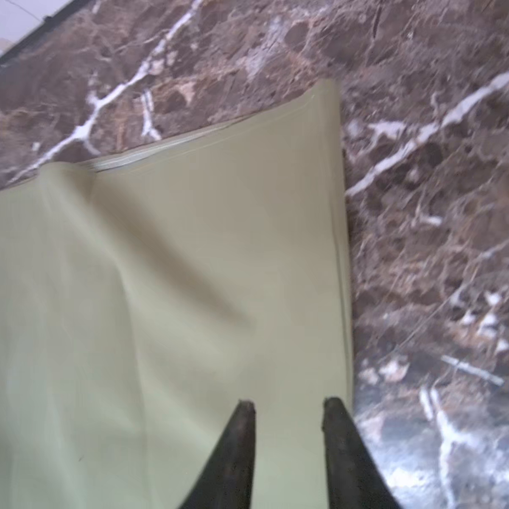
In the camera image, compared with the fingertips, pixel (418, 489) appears lower.
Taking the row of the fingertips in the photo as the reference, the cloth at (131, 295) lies above it.
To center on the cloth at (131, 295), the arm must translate left.
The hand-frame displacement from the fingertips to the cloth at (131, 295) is 123 mm to the left, 41 mm down and 125 mm forward.
